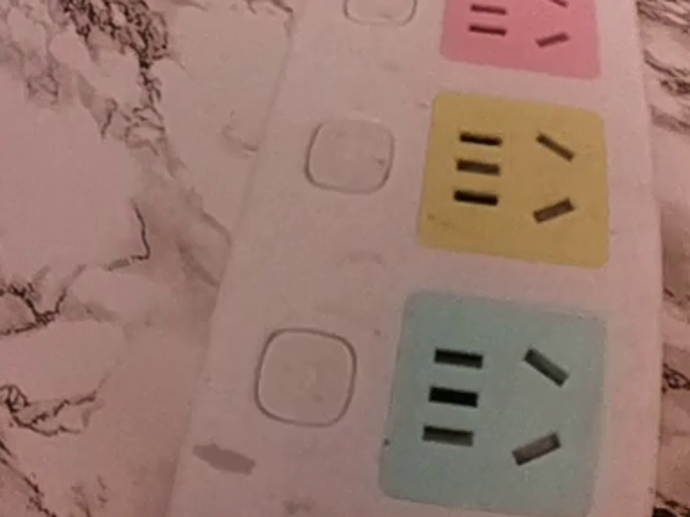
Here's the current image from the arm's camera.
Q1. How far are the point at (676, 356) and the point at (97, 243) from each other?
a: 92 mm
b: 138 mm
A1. b: 138 mm

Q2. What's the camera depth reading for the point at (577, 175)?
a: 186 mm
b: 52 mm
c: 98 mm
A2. c: 98 mm

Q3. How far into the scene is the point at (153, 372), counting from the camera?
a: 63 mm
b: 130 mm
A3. b: 130 mm

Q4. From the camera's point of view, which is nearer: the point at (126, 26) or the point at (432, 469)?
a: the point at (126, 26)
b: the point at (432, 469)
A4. b: the point at (432, 469)

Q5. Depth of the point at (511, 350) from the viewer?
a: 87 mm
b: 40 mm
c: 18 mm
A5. a: 87 mm

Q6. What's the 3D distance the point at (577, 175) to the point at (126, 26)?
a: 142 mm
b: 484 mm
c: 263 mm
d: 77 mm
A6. a: 142 mm

